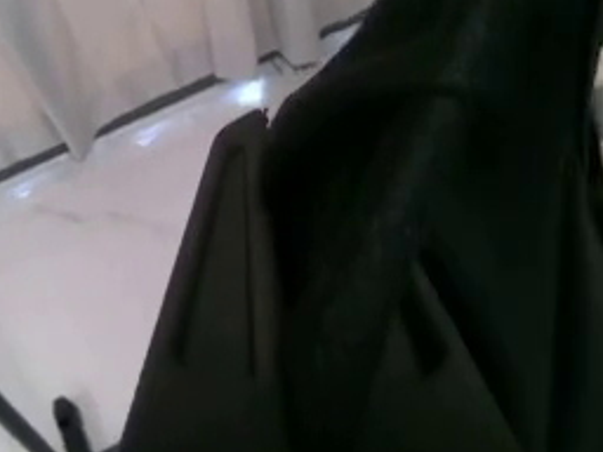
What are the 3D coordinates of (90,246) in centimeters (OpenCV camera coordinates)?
(-43.4, 4.2, 155.8)

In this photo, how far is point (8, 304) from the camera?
1.488 m

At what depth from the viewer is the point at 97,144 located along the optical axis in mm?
1725

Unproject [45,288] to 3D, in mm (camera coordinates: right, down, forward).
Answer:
(-509, 126, 1502)

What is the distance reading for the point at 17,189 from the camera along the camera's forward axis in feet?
5.472

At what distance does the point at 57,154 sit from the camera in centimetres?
170.4

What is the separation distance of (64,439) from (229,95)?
85.9 centimetres

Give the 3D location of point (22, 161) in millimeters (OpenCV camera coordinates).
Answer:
(-634, -145, 1689)

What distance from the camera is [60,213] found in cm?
162.0

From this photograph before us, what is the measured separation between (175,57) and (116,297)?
587 millimetres

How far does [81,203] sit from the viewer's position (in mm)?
1627

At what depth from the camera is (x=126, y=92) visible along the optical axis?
5.642 feet

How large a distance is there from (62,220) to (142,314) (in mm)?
321

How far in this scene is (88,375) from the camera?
1.375m

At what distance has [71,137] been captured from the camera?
1657 mm
